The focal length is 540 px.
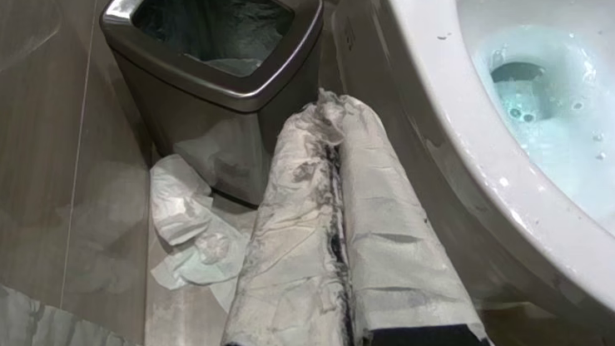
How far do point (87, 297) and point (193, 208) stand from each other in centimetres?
26.3

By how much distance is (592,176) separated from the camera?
560mm

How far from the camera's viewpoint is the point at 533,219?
0.364 metres

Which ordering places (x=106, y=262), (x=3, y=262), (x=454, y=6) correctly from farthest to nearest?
(x=106, y=262) > (x=454, y=6) > (x=3, y=262)

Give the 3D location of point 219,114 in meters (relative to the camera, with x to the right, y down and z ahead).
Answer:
(-0.094, -0.065, 0.581)

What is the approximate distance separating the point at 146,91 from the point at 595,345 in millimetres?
637

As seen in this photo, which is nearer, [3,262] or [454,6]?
[3,262]

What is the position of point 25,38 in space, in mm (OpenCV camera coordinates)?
(-220, -105, 409)

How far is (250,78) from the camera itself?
0.558 m

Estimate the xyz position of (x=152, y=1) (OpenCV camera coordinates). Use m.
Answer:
(-0.182, -0.204, 0.626)

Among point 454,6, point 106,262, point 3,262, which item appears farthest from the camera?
point 106,262

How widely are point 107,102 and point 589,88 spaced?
1.786ft

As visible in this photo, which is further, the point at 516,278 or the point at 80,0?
the point at 80,0

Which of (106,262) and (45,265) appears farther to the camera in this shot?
(106,262)

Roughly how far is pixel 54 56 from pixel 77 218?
149 millimetres

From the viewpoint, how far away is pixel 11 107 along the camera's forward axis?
37.4cm

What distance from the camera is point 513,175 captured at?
379 millimetres

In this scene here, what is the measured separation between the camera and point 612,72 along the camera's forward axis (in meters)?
0.592

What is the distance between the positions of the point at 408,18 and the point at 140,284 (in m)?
0.472

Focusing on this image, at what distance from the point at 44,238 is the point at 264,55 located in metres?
0.382

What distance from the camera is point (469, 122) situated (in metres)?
0.398

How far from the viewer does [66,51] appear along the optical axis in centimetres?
50.0

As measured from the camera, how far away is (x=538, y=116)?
0.625m
